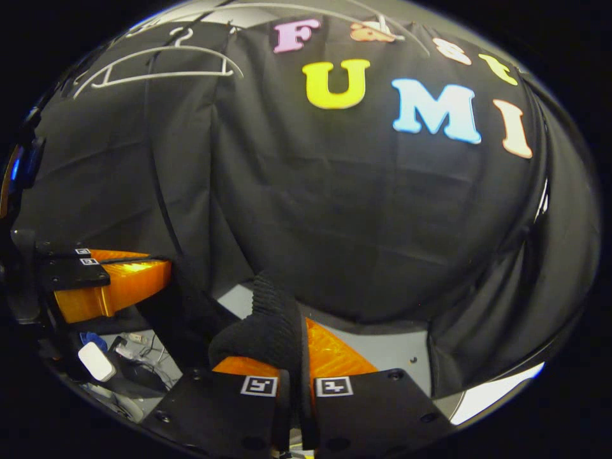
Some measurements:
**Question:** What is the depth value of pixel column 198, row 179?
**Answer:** 89.8 cm

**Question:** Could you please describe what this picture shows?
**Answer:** A wide-angle view shows gripper fingers near some dark ribbed fabric, in front of a black cloth backdrop with letters spelling "Fast UMI" and a wire hanger at the upper left.

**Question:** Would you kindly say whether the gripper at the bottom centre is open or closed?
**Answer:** It is closed on the dark ribbed fabric.

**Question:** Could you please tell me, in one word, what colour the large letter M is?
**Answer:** Blue

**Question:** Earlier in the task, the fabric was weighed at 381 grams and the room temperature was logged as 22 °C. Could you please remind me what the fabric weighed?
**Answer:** 381 grams

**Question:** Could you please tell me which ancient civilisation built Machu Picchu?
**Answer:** The Inca

